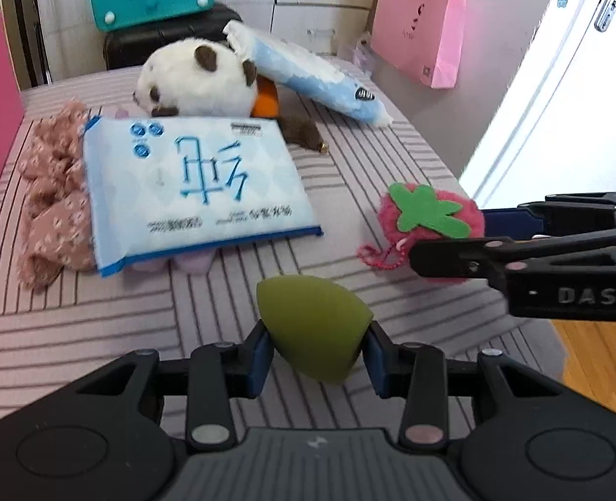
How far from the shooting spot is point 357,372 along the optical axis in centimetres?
17.4

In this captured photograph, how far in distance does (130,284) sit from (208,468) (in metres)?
0.15

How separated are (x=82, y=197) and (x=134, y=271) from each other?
51 millimetres

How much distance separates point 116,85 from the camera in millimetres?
293

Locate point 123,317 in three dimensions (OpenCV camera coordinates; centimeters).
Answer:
(-9.5, 3.5, 16.9)

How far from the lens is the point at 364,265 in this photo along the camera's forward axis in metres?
0.22

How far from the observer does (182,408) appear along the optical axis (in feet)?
0.49

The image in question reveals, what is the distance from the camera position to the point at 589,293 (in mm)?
92

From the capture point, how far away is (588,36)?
1.706 ft

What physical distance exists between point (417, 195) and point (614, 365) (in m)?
1.42

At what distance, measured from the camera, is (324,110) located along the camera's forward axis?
31.2cm

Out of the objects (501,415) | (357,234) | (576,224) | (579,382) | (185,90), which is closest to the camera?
(501,415)

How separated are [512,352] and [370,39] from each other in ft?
3.75

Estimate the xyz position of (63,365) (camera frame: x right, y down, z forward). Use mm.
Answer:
(-123, 58, 146)

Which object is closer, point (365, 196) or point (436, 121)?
point (365, 196)

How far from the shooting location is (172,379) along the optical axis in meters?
0.09

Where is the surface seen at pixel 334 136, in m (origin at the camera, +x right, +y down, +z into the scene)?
(0.021, -0.094, 0.290)

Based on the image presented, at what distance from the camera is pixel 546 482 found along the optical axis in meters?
0.04

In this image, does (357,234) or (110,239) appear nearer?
(110,239)

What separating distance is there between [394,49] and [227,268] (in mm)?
915

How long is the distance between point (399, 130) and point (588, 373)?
1.19 meters

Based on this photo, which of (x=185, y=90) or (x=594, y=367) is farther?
(x=594, y=367)

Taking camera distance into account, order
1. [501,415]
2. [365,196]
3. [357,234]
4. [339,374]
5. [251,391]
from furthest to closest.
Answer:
[365,196] > [357,234] > [339,374] > [251,391] > [501,415]
